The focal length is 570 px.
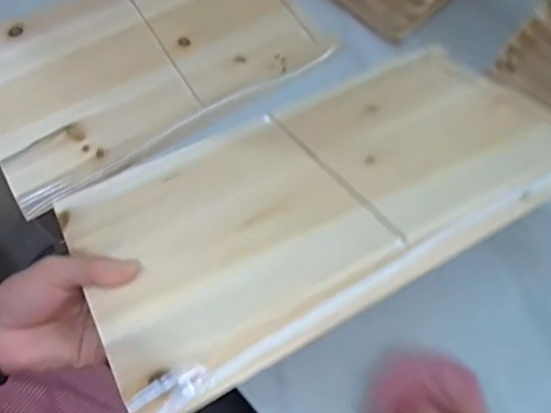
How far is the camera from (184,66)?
586mm

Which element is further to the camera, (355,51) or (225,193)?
(355,51)

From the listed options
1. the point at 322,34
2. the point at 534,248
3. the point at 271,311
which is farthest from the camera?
the point at 322,34

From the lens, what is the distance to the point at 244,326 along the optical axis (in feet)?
1.179

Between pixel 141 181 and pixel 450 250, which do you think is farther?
pixel 141 181

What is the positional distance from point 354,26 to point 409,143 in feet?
0.842

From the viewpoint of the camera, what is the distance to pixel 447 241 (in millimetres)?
395

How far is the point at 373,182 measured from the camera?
429 mm

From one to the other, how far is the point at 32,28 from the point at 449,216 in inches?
18.06

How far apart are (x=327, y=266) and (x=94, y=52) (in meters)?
0.351

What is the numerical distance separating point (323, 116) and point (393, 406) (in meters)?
0.231

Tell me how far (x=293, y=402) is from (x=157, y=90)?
31.9 cm

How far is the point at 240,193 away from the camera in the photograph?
1.430 feet

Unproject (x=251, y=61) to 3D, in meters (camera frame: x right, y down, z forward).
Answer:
(-0.027, -0.152, 0.601)

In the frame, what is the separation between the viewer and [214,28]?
0.609m

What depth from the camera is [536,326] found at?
0.553m

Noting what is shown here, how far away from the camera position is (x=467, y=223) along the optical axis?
401mm

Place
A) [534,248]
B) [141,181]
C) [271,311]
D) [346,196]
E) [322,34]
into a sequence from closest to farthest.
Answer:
[271,311]
[346,196]
[141,181]
[534,248]
[322,34]

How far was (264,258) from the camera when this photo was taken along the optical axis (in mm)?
393

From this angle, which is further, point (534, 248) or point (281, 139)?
point (534, 248)

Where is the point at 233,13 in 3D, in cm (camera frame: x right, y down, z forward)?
(-4.8, -20.9, 61.8)

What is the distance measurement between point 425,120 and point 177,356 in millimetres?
268

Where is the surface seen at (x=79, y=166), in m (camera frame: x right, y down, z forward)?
(-0.187, -0.039, 0.522)
